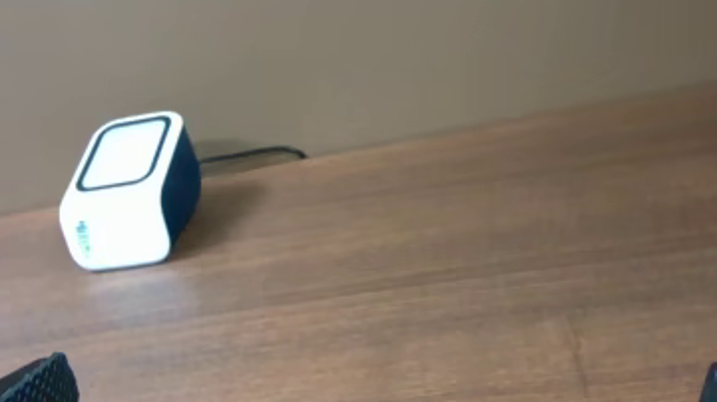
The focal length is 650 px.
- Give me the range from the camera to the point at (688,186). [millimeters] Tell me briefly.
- Seen from the camera, the point at (688,186) lies at a depth of 455 mm.
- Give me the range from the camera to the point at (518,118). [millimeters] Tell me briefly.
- Seen from the camera, the point at (518,118) lies at a depth of 621 mm.
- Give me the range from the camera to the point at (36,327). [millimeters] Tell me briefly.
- Seen from the camera, the point at (36,327) lies at a depth of 495 mm.
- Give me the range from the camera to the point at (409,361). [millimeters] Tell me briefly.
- Seen from the camera, the point at (409,361) lies at a depth of 371 mm.
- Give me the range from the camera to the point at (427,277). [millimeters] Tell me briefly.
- Seen from the camera, the point at (427,277) lies at a depth of 434 mm.
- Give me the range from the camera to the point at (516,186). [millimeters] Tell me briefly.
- Seen from the camera, the point at (516,186) lies at a depth of 511 mm.
